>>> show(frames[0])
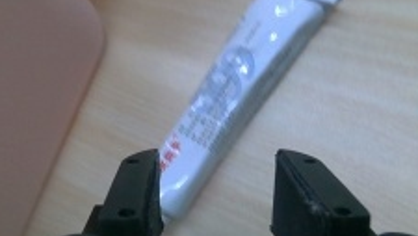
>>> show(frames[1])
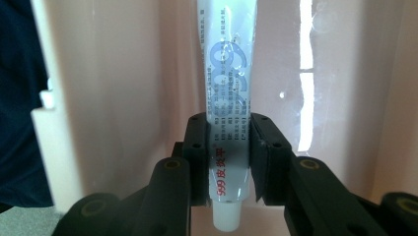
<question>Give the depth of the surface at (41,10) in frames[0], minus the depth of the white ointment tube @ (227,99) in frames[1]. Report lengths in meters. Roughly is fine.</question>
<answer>0.06 m.</answer>
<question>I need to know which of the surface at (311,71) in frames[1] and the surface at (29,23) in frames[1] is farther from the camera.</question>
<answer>The surface at (29,23) in frames[1].</answer>
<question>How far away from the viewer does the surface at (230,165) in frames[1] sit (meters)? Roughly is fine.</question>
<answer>0.10 m.</answer>
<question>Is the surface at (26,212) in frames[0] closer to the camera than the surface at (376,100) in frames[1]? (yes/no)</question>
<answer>No.</answer>
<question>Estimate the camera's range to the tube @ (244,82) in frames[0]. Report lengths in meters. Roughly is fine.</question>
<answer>0.16 m.</answer>
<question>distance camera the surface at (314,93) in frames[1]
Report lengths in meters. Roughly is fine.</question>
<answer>0.16 m.</answer>
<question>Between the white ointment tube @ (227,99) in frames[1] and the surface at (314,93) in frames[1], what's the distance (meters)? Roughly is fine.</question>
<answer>0.10 m.</answer>
